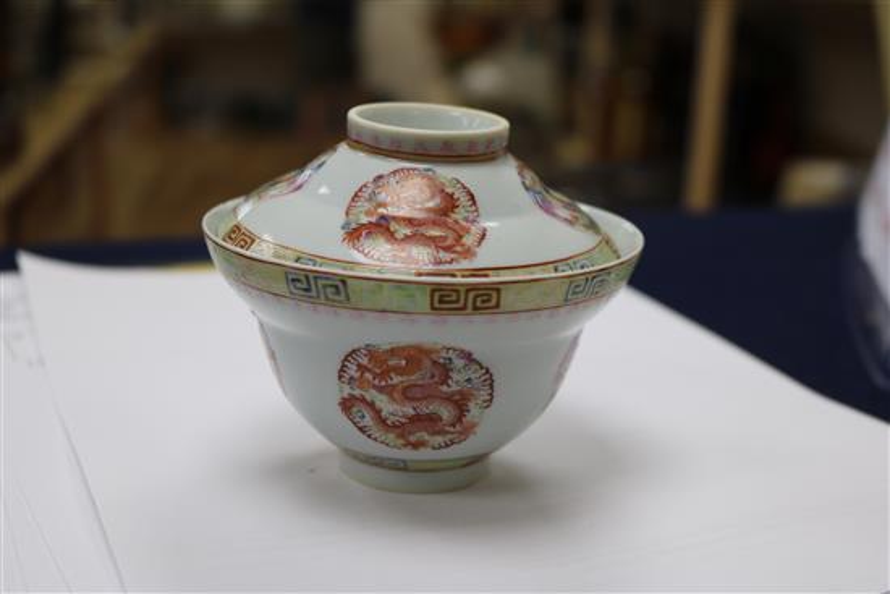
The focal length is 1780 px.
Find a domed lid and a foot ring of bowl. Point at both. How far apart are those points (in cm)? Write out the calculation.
Domed lid: at (419, 204), depth ≈ 43.4 cm
Foot ring of bowl: at (413, 476), depth ≈ 46.0 cm
Offset across the image ≈ 6.9 cm
Depth offset = 46.0 − 43.4 = 2.6 cm
Total distance = √(offset across the image² + depth offset²) = √(6.9² + 2.6²) = 7.4 cm
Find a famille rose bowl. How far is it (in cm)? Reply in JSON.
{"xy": [418, 288], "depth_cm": 41.1}
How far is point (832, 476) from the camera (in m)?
0.481
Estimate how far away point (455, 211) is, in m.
0.435
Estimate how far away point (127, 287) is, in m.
0.609
